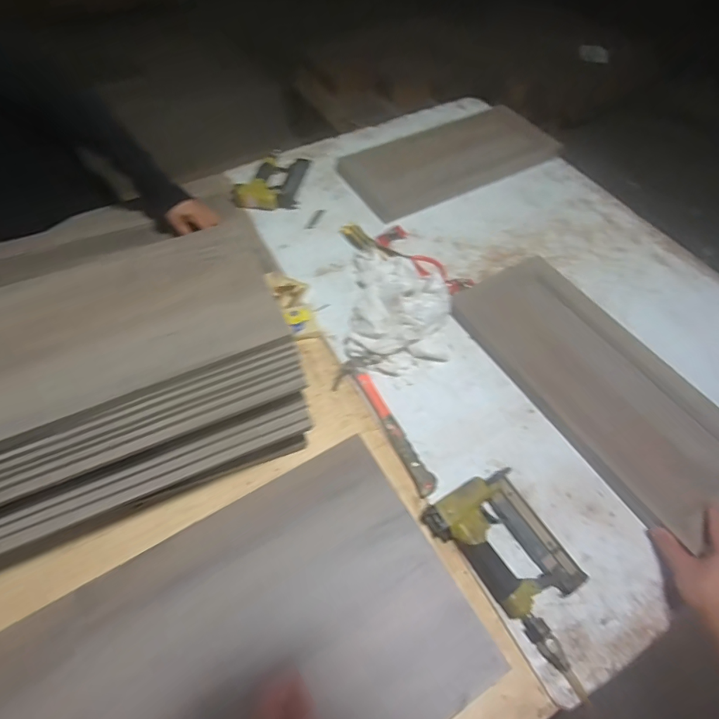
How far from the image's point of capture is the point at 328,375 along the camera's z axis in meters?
0.81

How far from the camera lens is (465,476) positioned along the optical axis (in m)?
0.70

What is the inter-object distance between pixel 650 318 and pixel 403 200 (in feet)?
2.05

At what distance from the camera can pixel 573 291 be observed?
2.825 ft

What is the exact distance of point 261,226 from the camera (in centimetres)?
105.5

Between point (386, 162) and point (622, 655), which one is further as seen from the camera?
point (386, 162)

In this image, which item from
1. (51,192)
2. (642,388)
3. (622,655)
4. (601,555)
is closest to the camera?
(622,655)

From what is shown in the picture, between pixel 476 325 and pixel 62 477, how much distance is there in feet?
2.25

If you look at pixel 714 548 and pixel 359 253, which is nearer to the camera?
pixel 714 548

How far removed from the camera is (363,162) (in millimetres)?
1065

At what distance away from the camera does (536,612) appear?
587 mm

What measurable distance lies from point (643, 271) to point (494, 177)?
438mm

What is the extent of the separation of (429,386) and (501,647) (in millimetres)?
392

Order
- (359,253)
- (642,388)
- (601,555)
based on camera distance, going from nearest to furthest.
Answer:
(601,555) < (642,388) < (359,253)

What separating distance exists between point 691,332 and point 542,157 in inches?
23.40

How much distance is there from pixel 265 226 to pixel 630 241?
2.822ft

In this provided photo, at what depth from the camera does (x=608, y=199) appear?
1124 mm

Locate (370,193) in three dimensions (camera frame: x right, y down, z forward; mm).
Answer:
(28, -414, 1105)

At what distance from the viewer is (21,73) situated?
964 mm

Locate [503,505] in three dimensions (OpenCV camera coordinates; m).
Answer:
(0.211, 0.214, 0.647)

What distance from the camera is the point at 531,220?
3.476 ft

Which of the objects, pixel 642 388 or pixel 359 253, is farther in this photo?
pixel 359 253

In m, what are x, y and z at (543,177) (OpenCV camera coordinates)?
(0.489, -0.484, 1.175)
